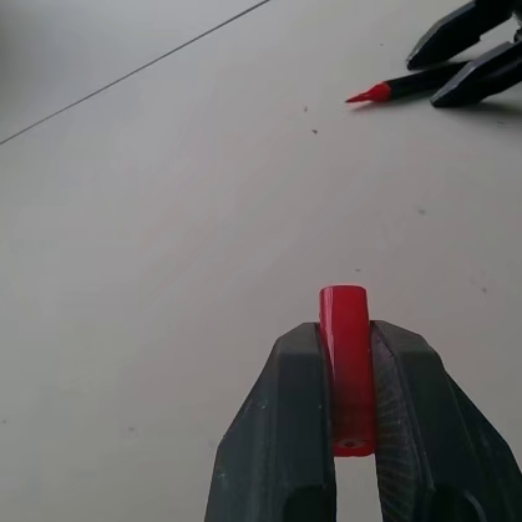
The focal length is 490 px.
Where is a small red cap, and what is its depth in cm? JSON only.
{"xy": [345, 375], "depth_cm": 8.8}
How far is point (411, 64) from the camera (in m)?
0.31
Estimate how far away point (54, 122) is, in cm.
27.5
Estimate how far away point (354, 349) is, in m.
0.09
